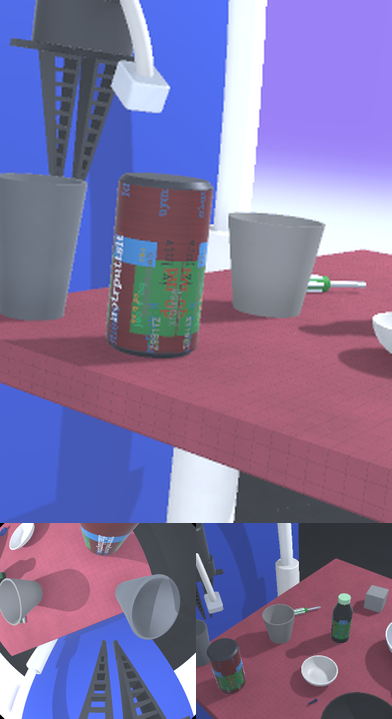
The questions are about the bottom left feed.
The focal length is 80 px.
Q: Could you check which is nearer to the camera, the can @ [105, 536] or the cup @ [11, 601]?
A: the can
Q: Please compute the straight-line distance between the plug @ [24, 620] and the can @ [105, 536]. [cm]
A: about 26.6 cm
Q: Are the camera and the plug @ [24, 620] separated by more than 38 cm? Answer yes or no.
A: no
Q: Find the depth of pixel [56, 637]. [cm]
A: about 21.0 cm
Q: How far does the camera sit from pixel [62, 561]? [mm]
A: about 128 mm
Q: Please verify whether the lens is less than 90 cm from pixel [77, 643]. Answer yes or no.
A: yes
